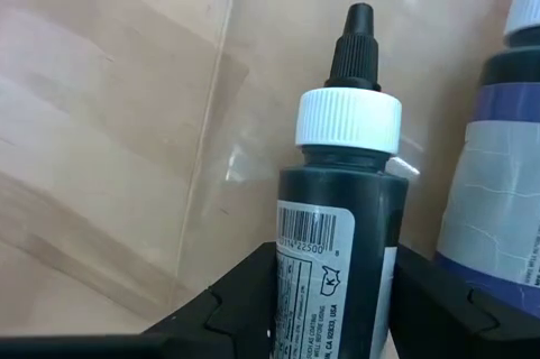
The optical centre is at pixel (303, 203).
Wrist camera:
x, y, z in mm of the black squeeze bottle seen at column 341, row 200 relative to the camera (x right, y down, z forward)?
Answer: (9, 0, 82)
